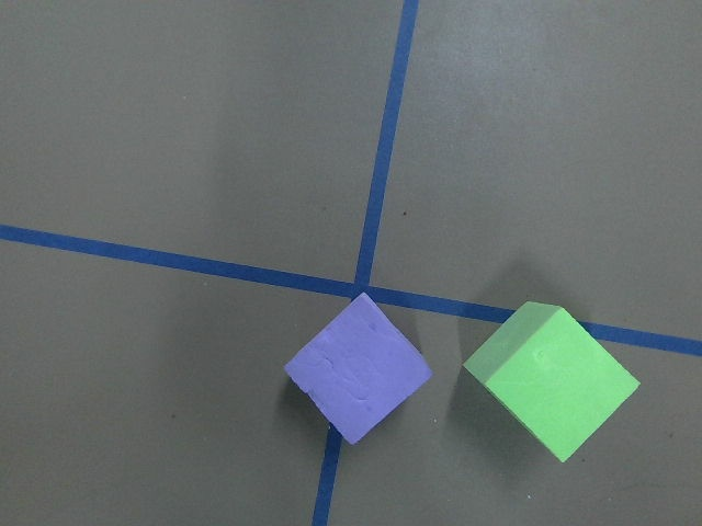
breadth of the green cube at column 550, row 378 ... 79 mm
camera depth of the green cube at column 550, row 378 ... 274 mm
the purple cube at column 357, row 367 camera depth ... 281 mm
